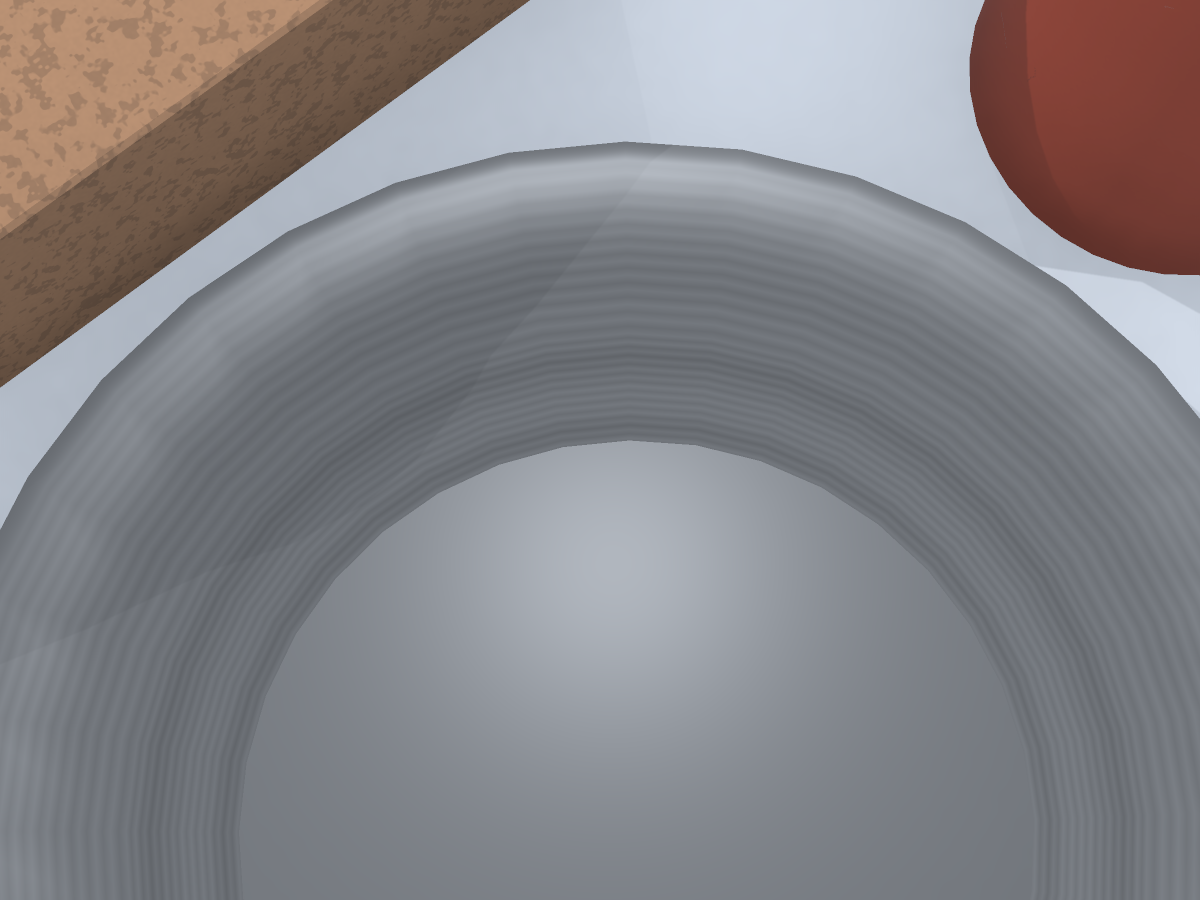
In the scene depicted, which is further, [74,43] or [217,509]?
[217,509]

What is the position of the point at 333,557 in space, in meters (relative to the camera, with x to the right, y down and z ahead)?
(-0.039, 0.016, 0.328)

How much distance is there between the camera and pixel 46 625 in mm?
316

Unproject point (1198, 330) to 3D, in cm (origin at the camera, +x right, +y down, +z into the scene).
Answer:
(9.2, -1.8, 34.2)

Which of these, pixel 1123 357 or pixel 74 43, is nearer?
pixel 74 43

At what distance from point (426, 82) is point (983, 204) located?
0.294 feet

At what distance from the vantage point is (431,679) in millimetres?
325

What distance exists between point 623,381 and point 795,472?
29 mm

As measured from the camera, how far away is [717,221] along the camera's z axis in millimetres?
331

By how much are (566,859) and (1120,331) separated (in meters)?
0.117

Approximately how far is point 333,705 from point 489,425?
47 millimetres

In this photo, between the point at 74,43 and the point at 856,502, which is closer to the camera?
the point at 74,43

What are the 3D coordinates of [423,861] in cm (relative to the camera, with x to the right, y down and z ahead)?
(-2.5, 5.9, 31.8)

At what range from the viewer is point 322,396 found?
12.88 inches

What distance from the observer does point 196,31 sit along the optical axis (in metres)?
0.304

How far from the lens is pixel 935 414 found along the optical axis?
0.328 meters

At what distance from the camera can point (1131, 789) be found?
0.316m

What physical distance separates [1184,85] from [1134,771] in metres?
0.098

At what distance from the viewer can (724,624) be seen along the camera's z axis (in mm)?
327

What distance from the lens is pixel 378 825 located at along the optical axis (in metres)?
0.320

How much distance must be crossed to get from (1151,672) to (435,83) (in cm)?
14.2
